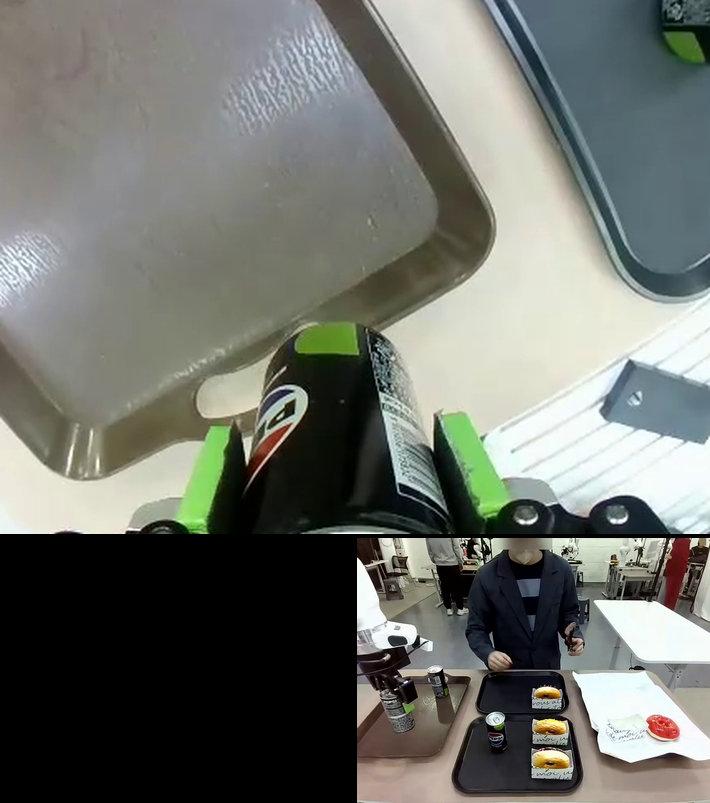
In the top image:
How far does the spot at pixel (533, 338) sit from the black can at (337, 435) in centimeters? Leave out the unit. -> 22.1
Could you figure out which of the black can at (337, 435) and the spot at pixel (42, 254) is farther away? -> spot at pixel (42, 254)
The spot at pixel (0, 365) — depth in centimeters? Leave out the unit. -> 30.3
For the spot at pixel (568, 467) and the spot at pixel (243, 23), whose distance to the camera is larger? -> spot at pixel (568, 467)
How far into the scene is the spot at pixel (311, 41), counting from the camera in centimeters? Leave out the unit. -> 26.3
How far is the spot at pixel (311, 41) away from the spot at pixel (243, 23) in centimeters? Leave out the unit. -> 3.2
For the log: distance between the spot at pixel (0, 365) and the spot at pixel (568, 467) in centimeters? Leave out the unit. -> 50.4
